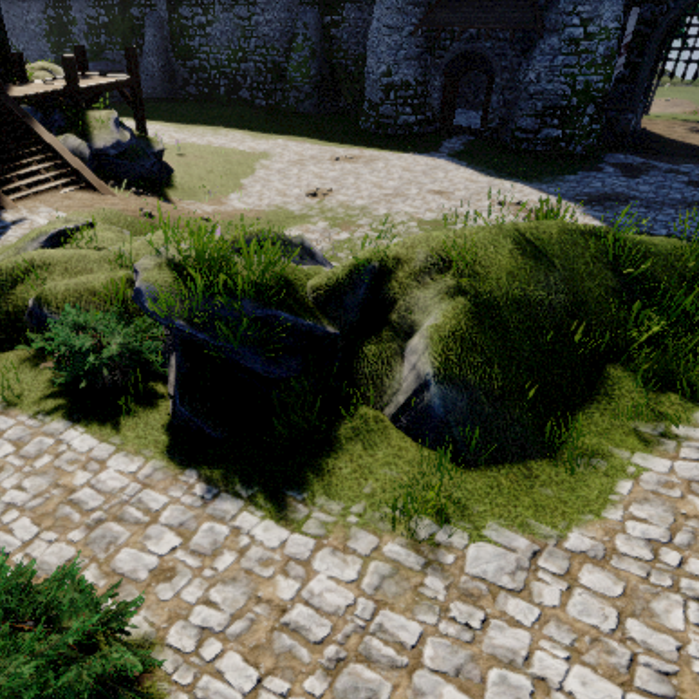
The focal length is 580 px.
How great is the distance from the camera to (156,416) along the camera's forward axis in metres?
7.04

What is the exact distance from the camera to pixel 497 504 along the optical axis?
581 centimetres

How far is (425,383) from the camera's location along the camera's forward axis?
21.8 ft

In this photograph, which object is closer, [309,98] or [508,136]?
[508,136]

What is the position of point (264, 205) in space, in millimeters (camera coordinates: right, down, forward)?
(-3340, -5388, 21724)

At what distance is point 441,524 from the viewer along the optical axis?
5.45m

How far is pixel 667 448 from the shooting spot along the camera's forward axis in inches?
258

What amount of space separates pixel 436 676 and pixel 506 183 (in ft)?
75.9

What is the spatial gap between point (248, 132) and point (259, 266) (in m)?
27.4

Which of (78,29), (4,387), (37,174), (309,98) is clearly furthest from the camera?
(78,29)

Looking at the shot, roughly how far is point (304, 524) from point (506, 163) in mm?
26202

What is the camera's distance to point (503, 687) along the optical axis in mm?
4249

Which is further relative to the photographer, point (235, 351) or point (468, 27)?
point (468, 27)

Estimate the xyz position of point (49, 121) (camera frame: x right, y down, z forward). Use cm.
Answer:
(-1094, -825, 1989)

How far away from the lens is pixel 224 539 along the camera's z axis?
5341 mm

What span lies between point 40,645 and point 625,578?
467cm

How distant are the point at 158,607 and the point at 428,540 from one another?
249 centimetres

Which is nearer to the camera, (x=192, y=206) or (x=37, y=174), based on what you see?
(x=37, y=174)

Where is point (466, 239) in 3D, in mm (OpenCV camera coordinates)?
(1534, -1501, 8435)

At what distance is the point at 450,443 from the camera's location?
6313mm

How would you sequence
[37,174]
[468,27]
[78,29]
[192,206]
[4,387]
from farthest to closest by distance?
1. [78,29]
2. [468,27]
3. [192,206]
4. [37,174]
5. [4,387]

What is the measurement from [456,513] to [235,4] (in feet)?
138

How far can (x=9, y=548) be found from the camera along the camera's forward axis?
5147 mm
